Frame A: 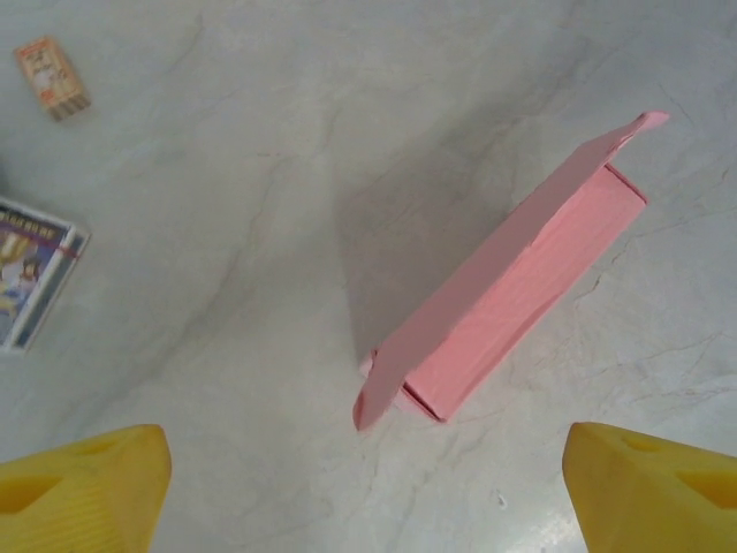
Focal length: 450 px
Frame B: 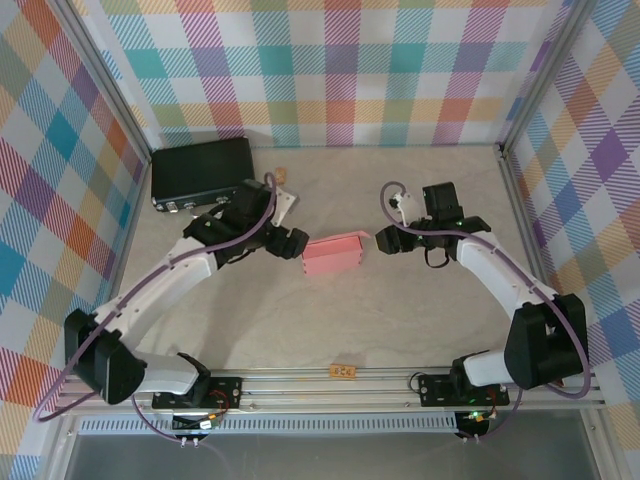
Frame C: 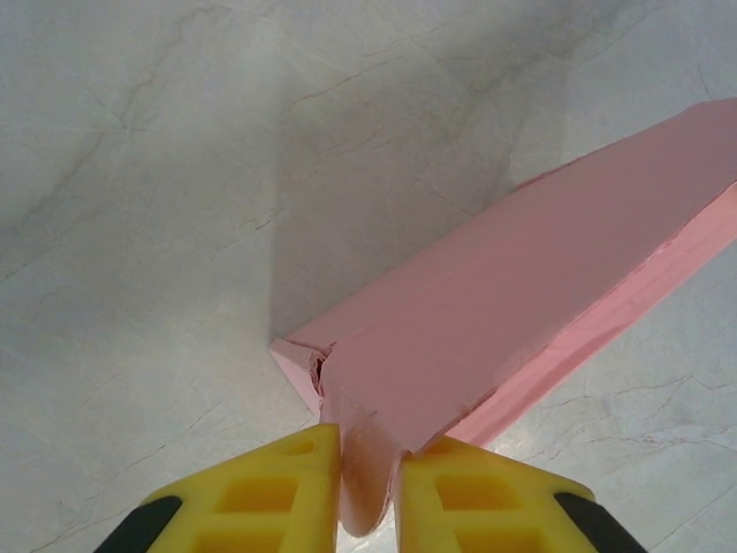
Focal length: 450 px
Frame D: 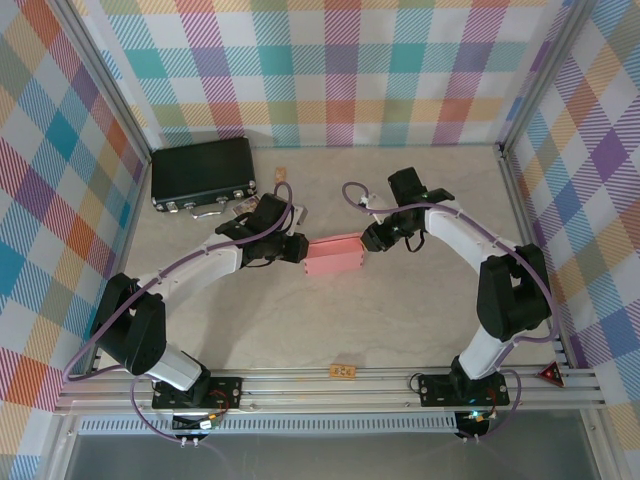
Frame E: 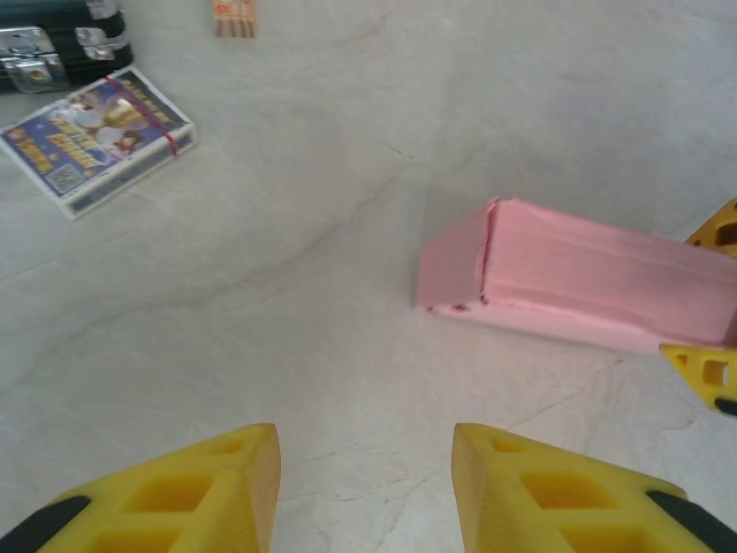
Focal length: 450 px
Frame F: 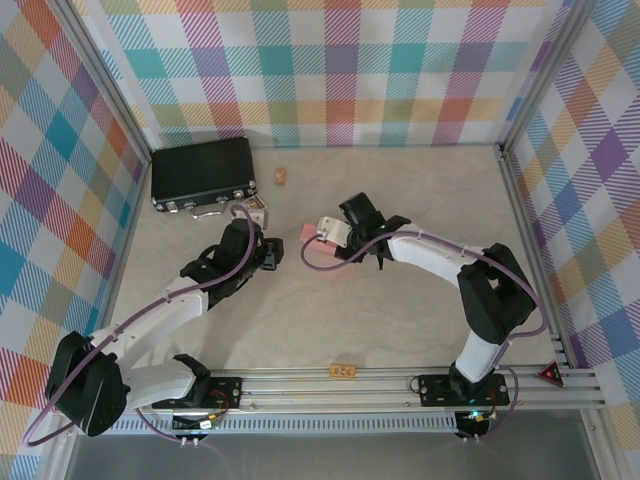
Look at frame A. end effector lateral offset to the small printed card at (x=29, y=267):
21.2 cm left
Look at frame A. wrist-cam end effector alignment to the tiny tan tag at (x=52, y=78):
22.6 cm left, then 6.0 cm up
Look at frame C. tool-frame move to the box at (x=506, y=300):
3.0 cm right, then 2.7 cm up, then 1.5 cm forward
